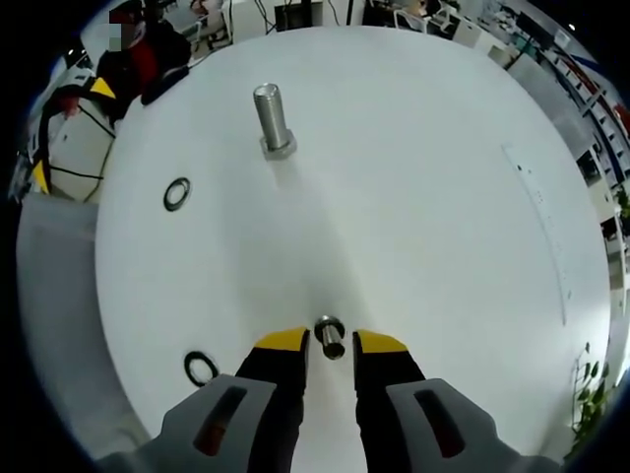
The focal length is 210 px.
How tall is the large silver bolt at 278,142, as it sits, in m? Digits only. 0.067
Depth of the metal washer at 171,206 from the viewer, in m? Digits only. 0.161
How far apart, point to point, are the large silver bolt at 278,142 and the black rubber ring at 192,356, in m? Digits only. 0.192
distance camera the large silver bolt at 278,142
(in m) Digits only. 0.158
